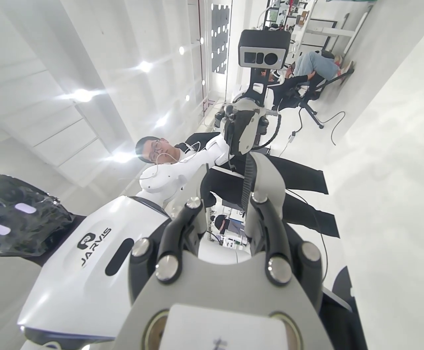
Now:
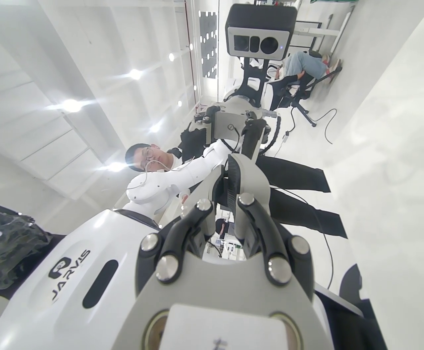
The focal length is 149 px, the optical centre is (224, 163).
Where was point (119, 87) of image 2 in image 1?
[129, 79]
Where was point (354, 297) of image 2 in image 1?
[346, 294]
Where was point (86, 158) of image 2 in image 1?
[94, 148]
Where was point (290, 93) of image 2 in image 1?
[298, 94]
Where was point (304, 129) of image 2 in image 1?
[311, 130]
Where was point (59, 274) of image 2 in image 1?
[86, 246]
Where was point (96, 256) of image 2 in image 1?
[115, 234]
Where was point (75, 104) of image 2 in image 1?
[86, 93]
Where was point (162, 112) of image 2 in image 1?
[170, 106]
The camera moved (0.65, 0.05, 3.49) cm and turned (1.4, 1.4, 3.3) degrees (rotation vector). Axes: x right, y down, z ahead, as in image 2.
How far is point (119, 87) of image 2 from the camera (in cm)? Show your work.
Same point in image 1: (129, 79)
Lens distortion: small
Corrected for the turn = (129, 79) rotated by (-1.4, -1.4, -3.3) degrees = (120, 88)
Disparity in x = 120 - 119 = 1 px, too small to triangulate
Depth ≈ 358.3 cm
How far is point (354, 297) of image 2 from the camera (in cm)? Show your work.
Same point in image 1: (346, 294)
Lens distortion: small
Corrected for the turn = (346, 294) rotated by (-1.4, -1.4, -3.3) degrees = (350, 291)
Disparity in y = 291 - 297 = -6 px, too small to triangulate
Depth ≈ 62.7 cm
